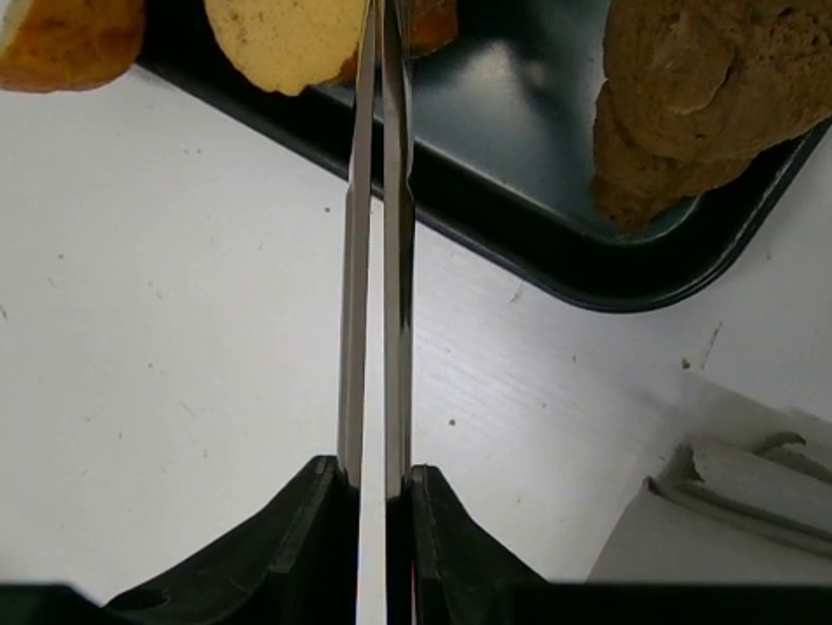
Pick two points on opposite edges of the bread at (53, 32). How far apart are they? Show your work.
True size: about 4.3 cm
Endpoints: (0, 32), (142, 32)
Apparent size = 142 - 0 = 142 px
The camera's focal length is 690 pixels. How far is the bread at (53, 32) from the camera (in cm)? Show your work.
Distance from the camera = focal length * true size / apparent size = 690 * 4.3 / 142 = 20.9 cm
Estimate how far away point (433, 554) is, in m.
0.09
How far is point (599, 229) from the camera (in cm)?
22.0
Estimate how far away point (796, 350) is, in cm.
21.1
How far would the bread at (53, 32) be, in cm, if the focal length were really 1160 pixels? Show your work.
Distance from the camera = focal length * true size / apparent size = 1160 * 4.3 / 142 = 35.1 cm
